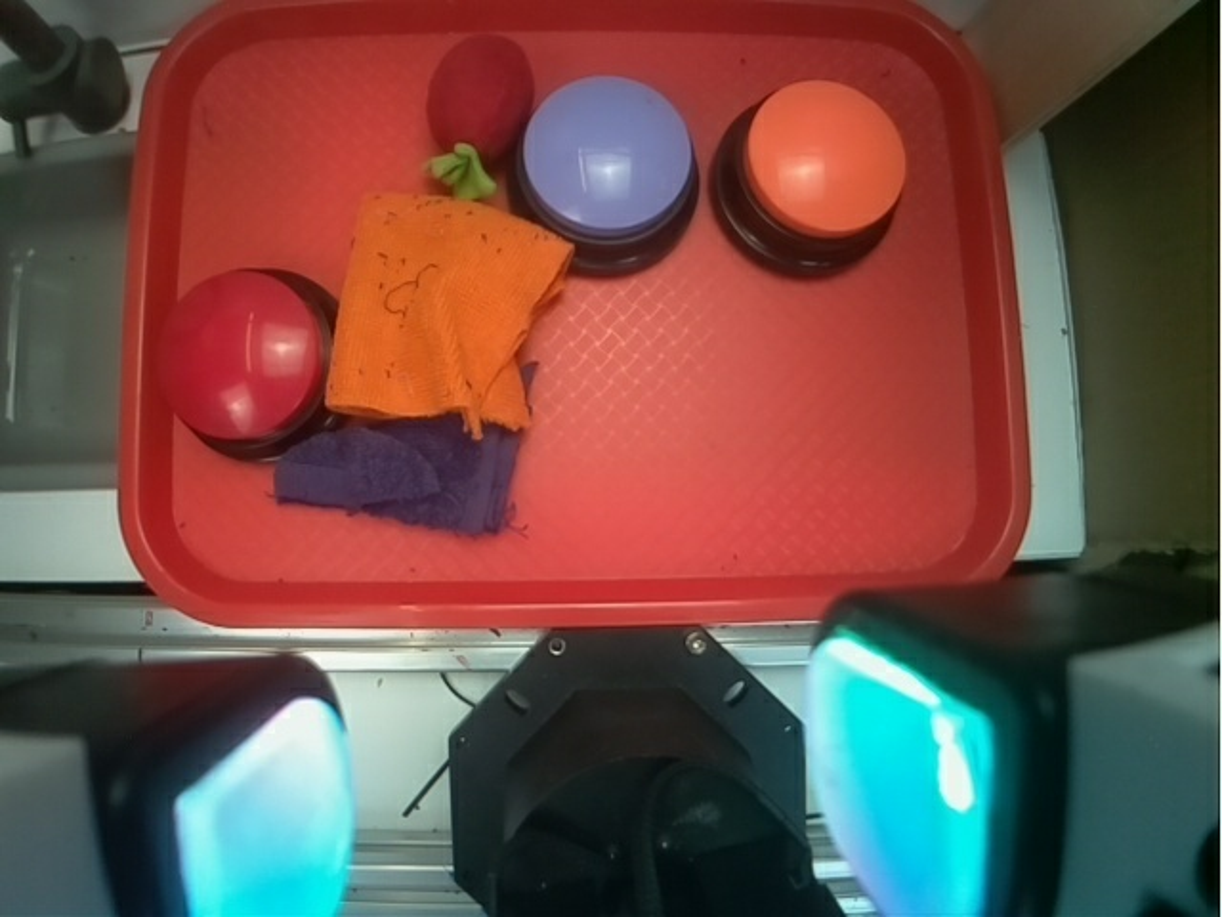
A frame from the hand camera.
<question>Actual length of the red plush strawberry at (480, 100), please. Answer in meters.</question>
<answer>0.066m</answer>
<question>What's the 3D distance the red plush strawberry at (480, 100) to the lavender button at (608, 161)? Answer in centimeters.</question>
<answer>6.0cm</answer>
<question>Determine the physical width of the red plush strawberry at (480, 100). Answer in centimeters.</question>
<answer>4.3cm</answer>
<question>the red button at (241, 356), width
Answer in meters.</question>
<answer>0.070m</answer>
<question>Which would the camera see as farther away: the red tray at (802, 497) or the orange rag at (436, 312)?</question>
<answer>the red tray</answer>
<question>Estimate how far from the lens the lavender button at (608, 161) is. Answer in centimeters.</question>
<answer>25.4cm</answer>
